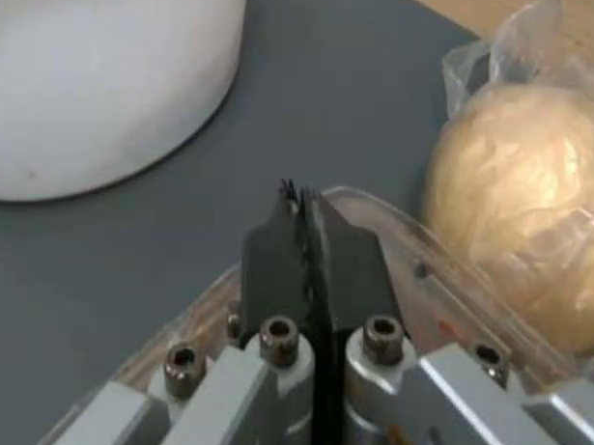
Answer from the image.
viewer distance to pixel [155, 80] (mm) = 199
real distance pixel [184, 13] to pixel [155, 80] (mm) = 25
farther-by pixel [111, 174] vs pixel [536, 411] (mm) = 128
